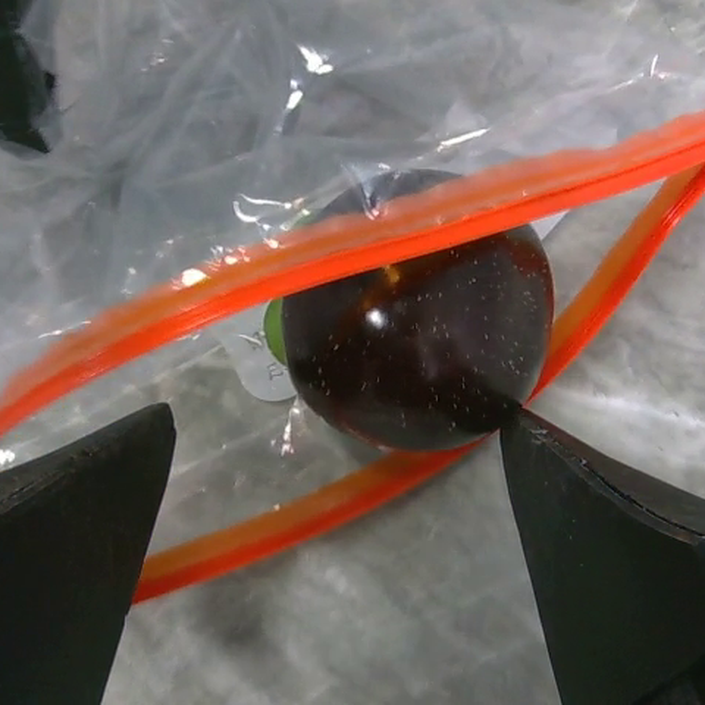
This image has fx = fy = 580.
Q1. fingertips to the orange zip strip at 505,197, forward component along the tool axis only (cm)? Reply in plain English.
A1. The forward distance from the fingertips along the gripper's axis to the orange zip strip at 505,197 is 2.6cm.

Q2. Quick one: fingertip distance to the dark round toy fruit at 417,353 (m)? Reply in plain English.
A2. The distance from the fingertips to the dark round toy fruit at 417,353 is 0.037m.

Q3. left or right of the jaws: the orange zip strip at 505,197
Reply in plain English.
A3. The side of the gripper that the orange zip strip at 505,197 is on is the right.

